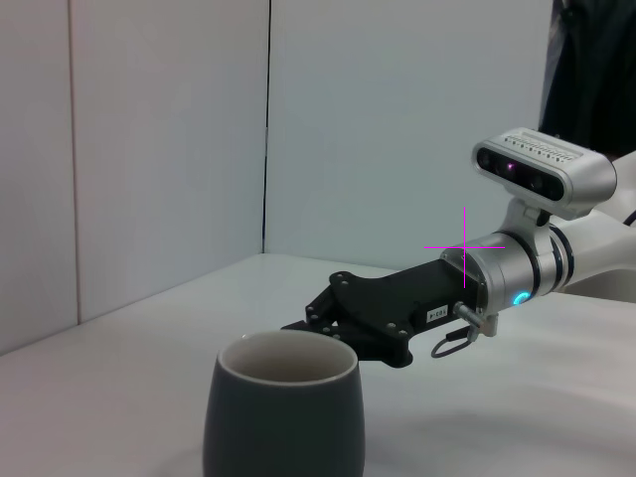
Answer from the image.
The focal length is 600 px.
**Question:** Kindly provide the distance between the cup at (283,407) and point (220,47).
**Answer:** roughly 61.4 centimetres

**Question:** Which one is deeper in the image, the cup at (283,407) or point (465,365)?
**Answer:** point (465,365)

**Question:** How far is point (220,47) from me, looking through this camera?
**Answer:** roughly 79.3 centimetres

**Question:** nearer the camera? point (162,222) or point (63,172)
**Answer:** point (63,172)

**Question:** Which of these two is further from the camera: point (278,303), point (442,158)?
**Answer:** point (442,158)

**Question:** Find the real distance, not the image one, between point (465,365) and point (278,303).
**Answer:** roughly 25.2 centimetres

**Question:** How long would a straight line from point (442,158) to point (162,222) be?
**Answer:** roughly 40.4 centimetres

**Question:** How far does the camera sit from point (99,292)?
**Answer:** roughly 64.9 centimetres

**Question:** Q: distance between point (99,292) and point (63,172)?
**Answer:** roughly 14.1 centimetres

